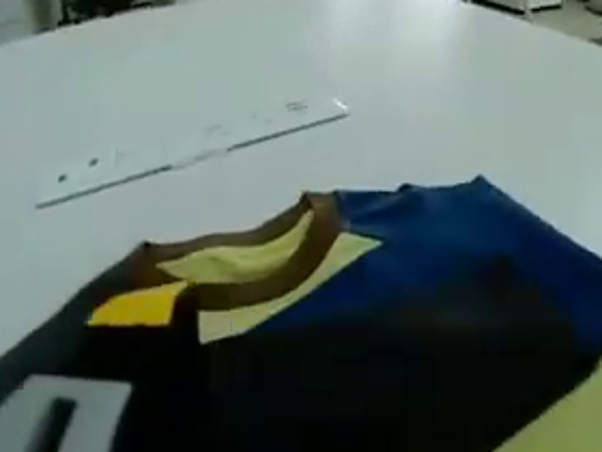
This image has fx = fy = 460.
Input: Roughly how much farther back than point (332,233) is point (246,171)?
A. 8cm
B. 5cm
C. 12cm
D. 20cm
Output: A
Input: Find the distance between the folded garment at (396,341) and the camera.
A. 12cm
B. 4cm
C. 7cm
D. 21cm
Output: D
Input: Find the distance between the white table at (459,104) and the camera.
A. 126cm
B. 72cm
C. 41cm
Output: C
Input: Work out how far the long white strip at (188,149) is from the camera's viewpoint.
A. 25cm
B. 38cm
C. 57cm
Output: B
Input: Camera distance of point (224,87)?
A. 48cm
B. 168cm
C. 90cm
Output: A
Input: Which sits in front relative to the camera, point (97,7) or point (437,360)?
A. point (97,7)
B. point (437,360)
Output: B
Input: Distance from point (224,87) to the folded garment at (396,341)?
A. 10cm
B. 19cm
C. 36cm
Output: C
Input: Can you tell how far point (437,63) is from the camera?
A. 50cm
B. 28cm
Output: A
